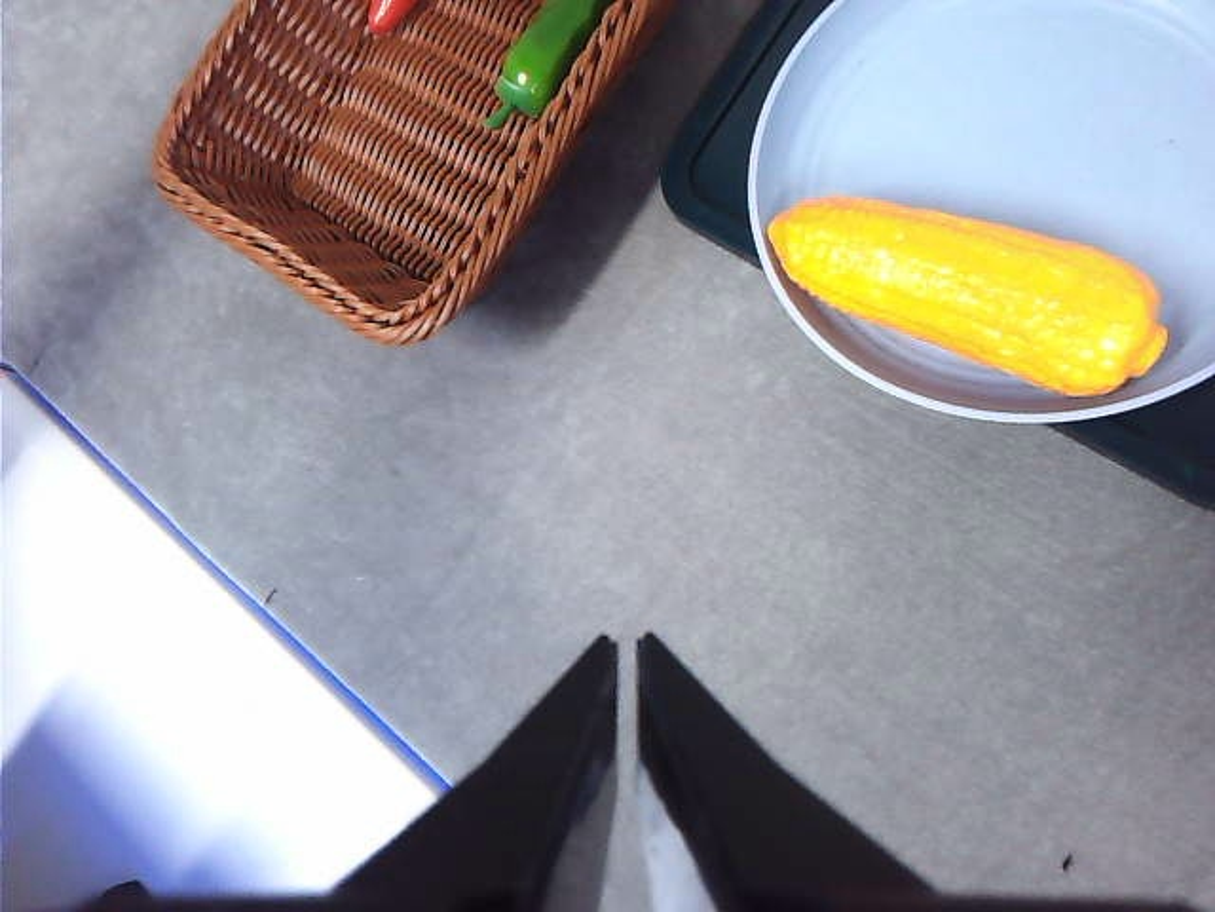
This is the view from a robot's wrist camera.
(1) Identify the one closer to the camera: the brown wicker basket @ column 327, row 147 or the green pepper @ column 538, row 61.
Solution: The green pepper
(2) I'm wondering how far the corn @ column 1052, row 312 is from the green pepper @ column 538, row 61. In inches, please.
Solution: 9.0in
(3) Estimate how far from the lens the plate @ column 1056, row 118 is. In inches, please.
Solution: 12.8in
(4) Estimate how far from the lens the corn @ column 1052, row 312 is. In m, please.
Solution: 0.270m
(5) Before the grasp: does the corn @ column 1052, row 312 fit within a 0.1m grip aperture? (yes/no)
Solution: Yes
